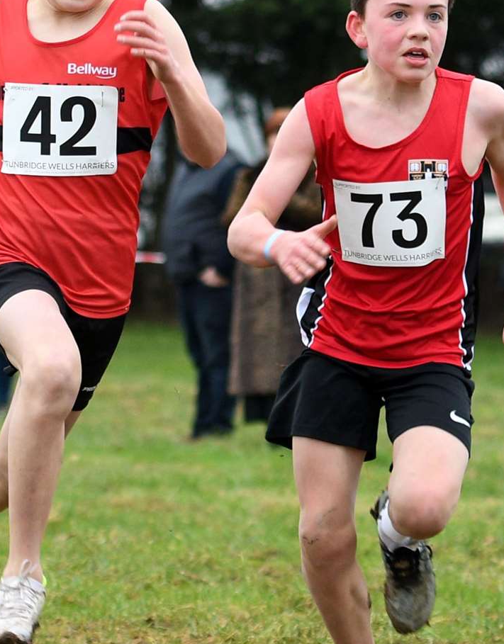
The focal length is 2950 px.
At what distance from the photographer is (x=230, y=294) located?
72.7ft

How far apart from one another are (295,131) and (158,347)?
3190cm

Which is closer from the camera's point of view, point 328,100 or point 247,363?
point 328,100

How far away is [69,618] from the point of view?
454 inches

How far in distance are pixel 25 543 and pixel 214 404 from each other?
44.8 ft

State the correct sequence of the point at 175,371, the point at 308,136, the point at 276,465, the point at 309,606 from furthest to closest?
the point at 175,371
the point at 276,465
the point at 309,606
the point at 308,136

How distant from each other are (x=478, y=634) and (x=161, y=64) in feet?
11.8

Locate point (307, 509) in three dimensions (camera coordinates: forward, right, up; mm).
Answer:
(8585, 161, -546)

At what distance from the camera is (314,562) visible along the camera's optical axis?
860cm

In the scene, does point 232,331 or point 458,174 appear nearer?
point 458,174

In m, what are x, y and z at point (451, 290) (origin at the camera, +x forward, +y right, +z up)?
(8.76, 0.59, 0.09)

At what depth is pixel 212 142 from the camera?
892 cm

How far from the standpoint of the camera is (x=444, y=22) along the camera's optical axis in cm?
852

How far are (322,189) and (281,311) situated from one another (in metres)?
11.8

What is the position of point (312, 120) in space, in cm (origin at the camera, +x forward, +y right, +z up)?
(850, 17, 58)

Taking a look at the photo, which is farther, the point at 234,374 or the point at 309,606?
the point at 234,374

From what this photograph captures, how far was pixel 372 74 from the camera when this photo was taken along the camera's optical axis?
8.72 m

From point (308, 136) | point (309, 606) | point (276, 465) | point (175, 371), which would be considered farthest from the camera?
point (175, 371)

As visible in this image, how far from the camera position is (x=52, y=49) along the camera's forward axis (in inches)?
356

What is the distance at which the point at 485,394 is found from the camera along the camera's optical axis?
30144 millimetres

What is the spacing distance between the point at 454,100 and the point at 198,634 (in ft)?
10.3

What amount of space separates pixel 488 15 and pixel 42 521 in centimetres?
4131

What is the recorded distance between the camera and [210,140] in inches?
350
